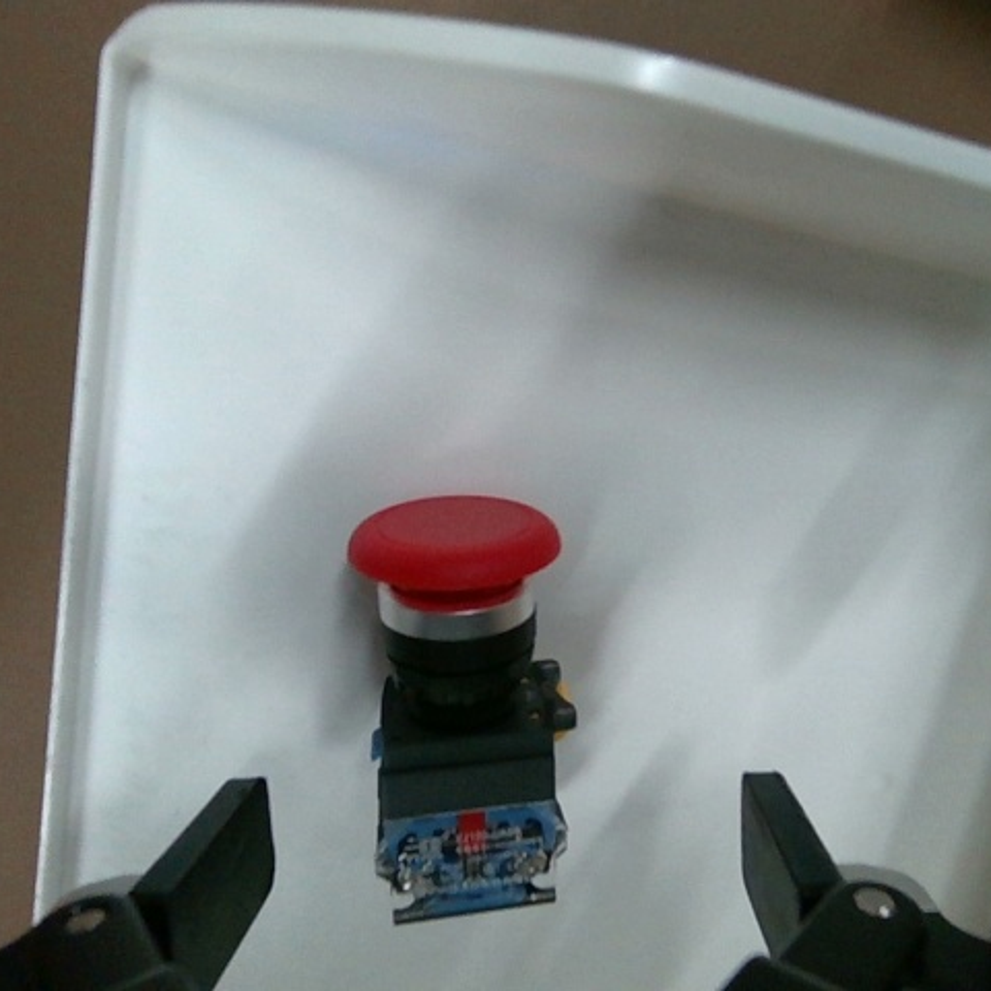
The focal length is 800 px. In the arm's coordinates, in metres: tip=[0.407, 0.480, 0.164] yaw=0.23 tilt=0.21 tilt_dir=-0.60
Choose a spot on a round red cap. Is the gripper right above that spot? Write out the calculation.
Round red cap: pixel (461, 548)
Going straight down, the gripper lands at: (507, 789)
Error right in the picture ~ -0.007 m
Error up in the picture ~ 0.052 m
Picture right, in the arm's axes = (cos(yaw), sin(yaw)) = (cos(0.23), sin(0.23)) = (0.974, 0.228)
Picture up, in the arm's axes = (-sin(yaw), cos(yaw)) = (-0.228, 0.974)
Move = error right * picture right + error up * picture up = -0.007 * (0.974, 0.228) + 0.052 * (-0.228, 0.974) = (-0.019, 0.049) m
Target = tip + move = (0.407, 0.480) + (-0.019, 0.049) = (0.388, 0.529) m
Distance to move = sqrt((-0.019)**2 + 0.049**2) = 0.053 m
Lined up (within 0.02 m)? 0.053 >= 0.02, so no
